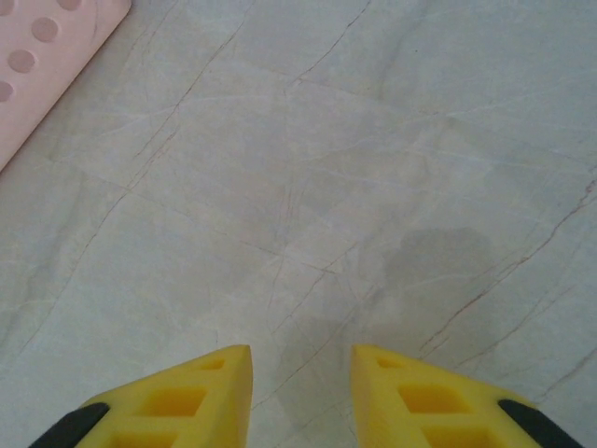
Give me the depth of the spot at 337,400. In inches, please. Looks like 4.2in.
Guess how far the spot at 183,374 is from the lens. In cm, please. Depth: 7.4cm.
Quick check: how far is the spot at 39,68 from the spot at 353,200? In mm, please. I'd say 128mm.
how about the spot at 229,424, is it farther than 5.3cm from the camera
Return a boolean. True
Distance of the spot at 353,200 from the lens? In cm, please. About 11.0cm from the camera.
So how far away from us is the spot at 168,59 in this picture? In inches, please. About 5.5in.
